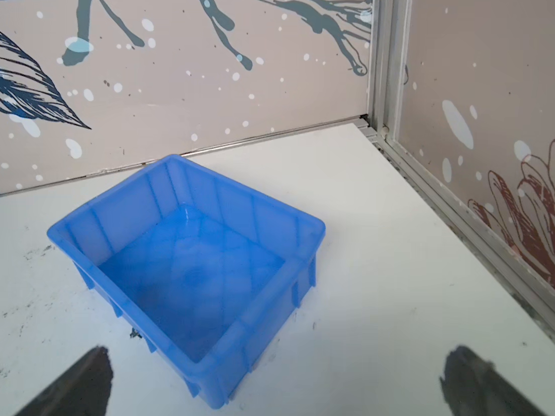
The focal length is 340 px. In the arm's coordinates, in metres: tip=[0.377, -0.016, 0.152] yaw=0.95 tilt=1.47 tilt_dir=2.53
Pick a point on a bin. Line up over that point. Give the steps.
Bin: at (190, 271)
Going straight down, the gripper lands: below the picture
Gap right in the picture ≈ -0.087 m
Gap up in the picture ≈ 0.159 m
Picture right, in the arm's axes = (cos(yaw), sin(yaw)) = (cos(0.95), sin(0.95)) = (0.582, 0.813)
Picture up, in the arm's axes = (-sin(yaw), cos(yaw)) = (-0.813, 0.582)
Move = gap right × picture right + gap up × picture up = -0.087 × (0.582, 0.813) + 0.159 × (-0.813, 0.582) = (-0.180, 0.022) m
Target = tip + move = (0.377, -0.016) + (-0.180, 0.022) = (0.197, 0.006) m
Distance to move = √((-0.180)² + 0.022²) = 0.181 m
Lined up already (within 0.02 m)? 0.181 ≥ 0.02, so no
